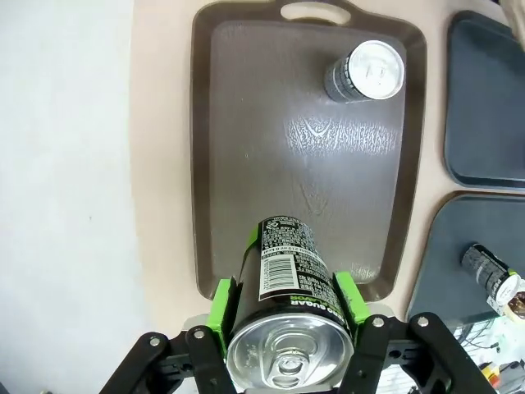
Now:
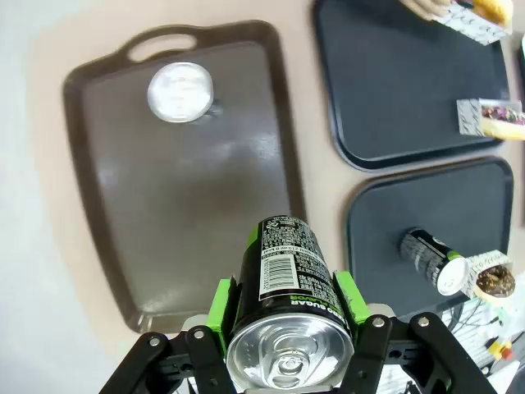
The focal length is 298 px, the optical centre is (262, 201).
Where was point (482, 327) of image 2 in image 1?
[482, 349]
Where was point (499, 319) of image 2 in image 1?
[498, 346]
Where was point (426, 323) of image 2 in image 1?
on the gripper
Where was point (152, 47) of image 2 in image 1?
[306, 10]
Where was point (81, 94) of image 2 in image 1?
[212, 32]
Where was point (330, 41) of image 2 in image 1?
[456, 63]
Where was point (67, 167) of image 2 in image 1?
[172, 105]
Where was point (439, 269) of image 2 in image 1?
[501, 281]
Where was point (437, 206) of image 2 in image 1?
[496, 228]
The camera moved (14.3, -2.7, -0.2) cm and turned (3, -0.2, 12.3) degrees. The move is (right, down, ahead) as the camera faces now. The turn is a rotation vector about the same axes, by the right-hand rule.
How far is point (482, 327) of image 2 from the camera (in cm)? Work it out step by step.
Same point in image 1: (482, 349)
Lens distortion: too large to triangulate
Depth by eye ≈ 67.4 cm
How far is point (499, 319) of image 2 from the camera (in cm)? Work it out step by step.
Same point in image 1: (498, 346)
Lens distortion: too large to triangulate
Depth by eye ≈ 64.5 cm
